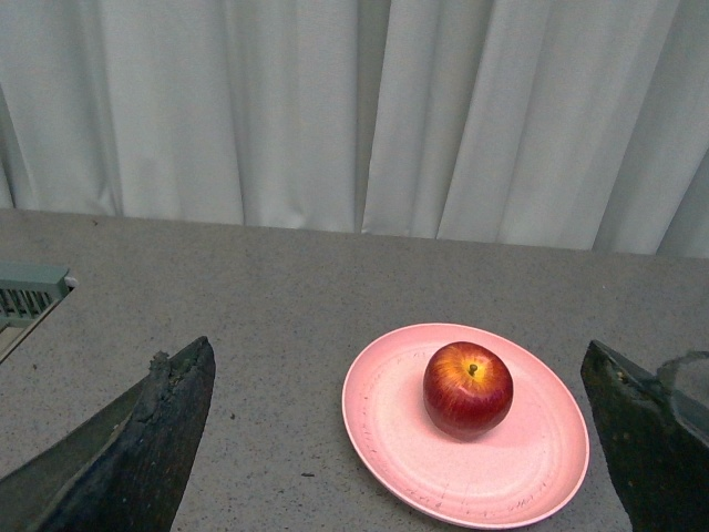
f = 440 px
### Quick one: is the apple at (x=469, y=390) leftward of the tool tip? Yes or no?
No

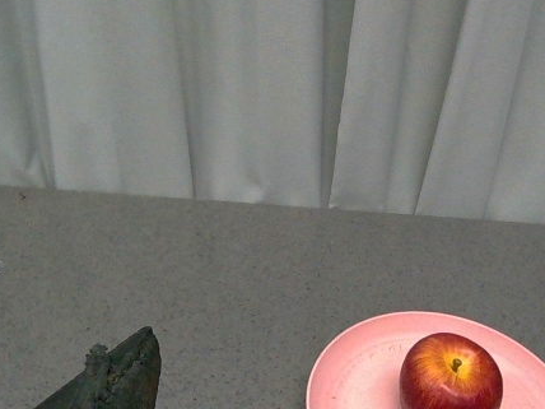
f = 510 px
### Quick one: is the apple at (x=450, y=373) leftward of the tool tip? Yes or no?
No

